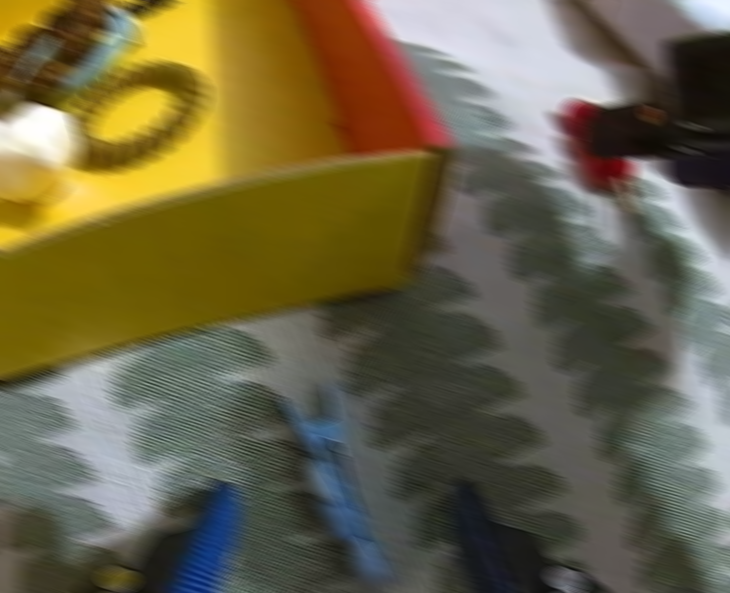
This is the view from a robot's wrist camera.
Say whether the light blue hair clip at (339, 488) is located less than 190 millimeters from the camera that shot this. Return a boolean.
True
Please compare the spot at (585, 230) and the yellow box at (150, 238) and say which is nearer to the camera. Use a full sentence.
Between the spot at (585, 230) and the yellow box at (150, 238), the one closer to the camera is the yellow box at (150, 238).
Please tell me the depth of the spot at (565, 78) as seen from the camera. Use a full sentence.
Relative to the camera, the spot at (565, 78) sits at a depth of 218 millimeters.
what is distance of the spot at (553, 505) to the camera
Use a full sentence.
The spot at (553, 505) lies at roughly 126 millimeters from the camera.
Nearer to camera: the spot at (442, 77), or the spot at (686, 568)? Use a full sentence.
From the camera's viewpoint, the closer of the spot at (442, 77) and the spot at (686, 568) is the spot at (686, 568).
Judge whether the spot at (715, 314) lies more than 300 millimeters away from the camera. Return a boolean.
False
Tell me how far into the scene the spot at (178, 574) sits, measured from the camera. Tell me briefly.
The scene depth at the spot at (178, 574) is 72 millimeters.
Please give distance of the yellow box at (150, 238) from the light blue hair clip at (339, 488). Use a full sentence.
The distance from the yellow box at (150, 238) to the light blue hair clip at (339, 488) is 75 millimeters.
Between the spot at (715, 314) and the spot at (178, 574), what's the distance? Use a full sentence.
The estimated distance from the spot at (178, 574) to the spot at (715, 314) is 218 millimeters.
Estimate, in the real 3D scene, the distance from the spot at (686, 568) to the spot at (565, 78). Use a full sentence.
A straight line from the spot at (686, 568) to the spot at (565, 78) would be 231 millimeters long.
